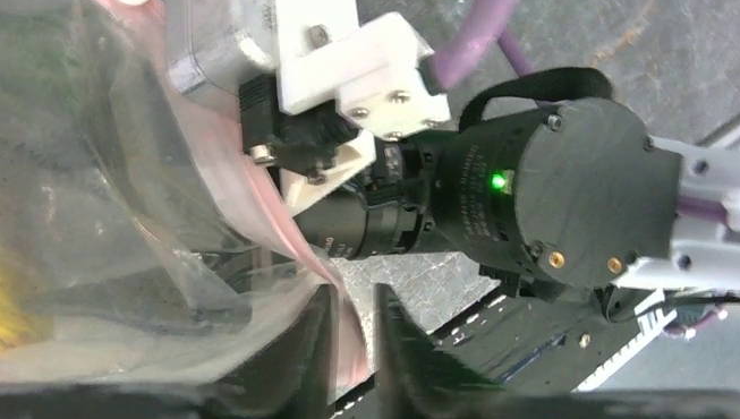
- sensor-to-pixel x=487, y=298 distance (inches): 14.1
- pixel x=520, y=330 / pixel x=487, y=298 distance (inches): 1.7
- pixel x=604, y=368 range from camera (inches): 16.3
- viewer distance to pixel x=628, y=224 (inches): 5.7
- depth at pixel x=648, y=367 (inches): 17.4
- camera range to pixel x=520, y=330 (inches): 14.7
- range to pixel x=525, y=187 (inches): 5.2
- lens-to-pixel x=535, y=65 distance (inches): 14.2
